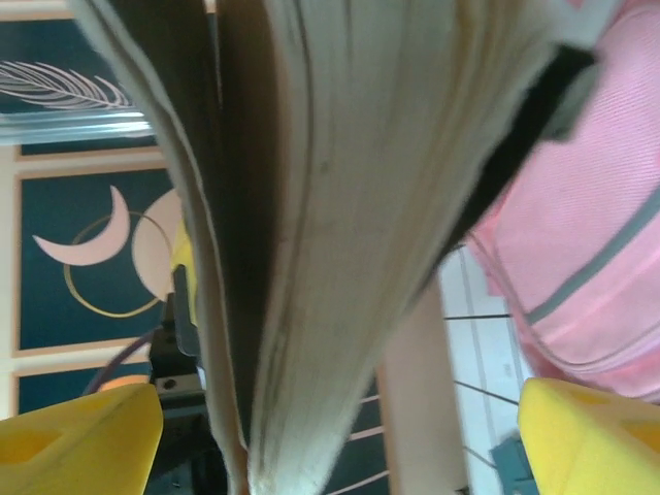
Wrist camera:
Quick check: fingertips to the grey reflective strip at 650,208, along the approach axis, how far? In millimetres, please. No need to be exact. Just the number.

133

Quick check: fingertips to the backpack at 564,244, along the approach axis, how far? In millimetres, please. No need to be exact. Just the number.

191

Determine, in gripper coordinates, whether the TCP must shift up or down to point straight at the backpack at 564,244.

down

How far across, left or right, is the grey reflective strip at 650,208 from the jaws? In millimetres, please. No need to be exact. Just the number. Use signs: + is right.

166

